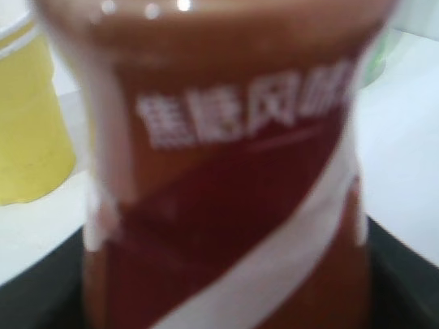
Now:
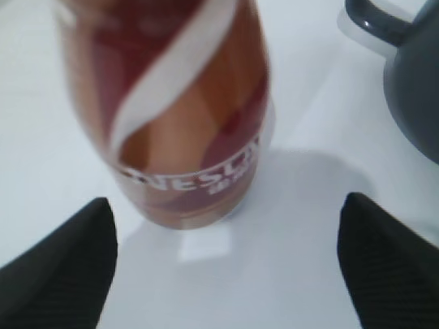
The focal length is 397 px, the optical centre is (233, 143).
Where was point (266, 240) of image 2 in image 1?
out of view
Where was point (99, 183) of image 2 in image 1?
out of view
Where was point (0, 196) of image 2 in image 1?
out of view
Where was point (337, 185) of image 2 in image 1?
out of view
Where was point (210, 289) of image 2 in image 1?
out of view
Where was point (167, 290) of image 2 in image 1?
out of view
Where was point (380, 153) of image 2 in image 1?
out of view
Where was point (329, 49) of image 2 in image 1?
out of view
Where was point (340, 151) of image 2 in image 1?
out of view
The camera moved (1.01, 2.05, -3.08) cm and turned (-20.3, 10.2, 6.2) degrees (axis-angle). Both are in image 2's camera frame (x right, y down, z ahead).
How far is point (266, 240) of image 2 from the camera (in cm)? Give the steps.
Match in image 1: out of view, so can't triangulate
Estimated depth ≈ 18.8 cm
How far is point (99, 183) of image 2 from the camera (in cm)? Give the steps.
Match in image 1: out of view, so can't triangulate
Estimated depth ≈ 20.4 cm
